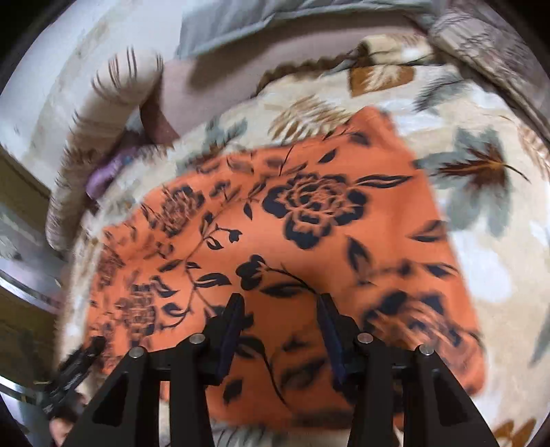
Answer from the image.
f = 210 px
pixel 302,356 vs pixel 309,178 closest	Pixel 302,356
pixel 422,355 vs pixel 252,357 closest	Pixel 422,355
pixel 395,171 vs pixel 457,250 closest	Pixel 457,250
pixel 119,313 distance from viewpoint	199 millimeters
